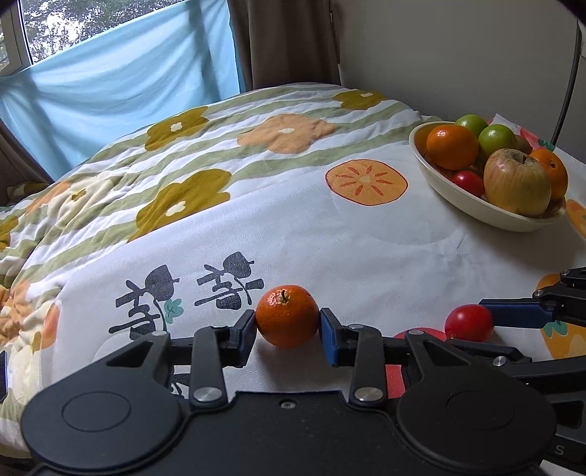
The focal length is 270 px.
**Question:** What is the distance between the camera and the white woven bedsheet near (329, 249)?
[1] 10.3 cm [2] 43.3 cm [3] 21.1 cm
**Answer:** [3] 21.1 cm

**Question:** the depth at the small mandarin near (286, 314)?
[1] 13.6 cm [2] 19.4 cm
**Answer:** [1] 13.6 cm

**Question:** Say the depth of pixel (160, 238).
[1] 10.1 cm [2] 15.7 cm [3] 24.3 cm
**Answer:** [3] 24.3 cm

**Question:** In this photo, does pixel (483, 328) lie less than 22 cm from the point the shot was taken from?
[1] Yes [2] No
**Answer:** [1] Yes

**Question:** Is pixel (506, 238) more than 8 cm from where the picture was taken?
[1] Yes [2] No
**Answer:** [1] Yes

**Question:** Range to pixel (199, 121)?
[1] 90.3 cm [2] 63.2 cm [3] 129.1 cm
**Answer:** [1] 90.3 cm

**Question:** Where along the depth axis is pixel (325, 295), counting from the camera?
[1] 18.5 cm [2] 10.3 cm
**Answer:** [1] 18.5 cm

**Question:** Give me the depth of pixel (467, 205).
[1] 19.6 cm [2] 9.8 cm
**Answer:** [1] 19.6 cm

